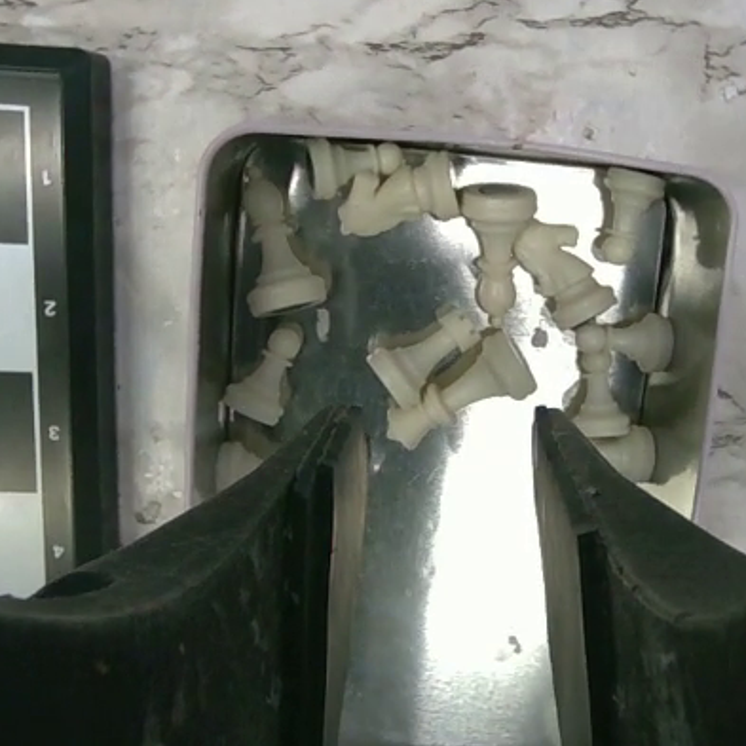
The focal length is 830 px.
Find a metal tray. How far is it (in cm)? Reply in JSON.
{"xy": [450, 691], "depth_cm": 24.3}
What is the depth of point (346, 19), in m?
0.211
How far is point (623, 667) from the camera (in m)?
0.060
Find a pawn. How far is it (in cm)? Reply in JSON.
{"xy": [496, 378], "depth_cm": 22.1}
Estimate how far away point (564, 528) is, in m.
0.097
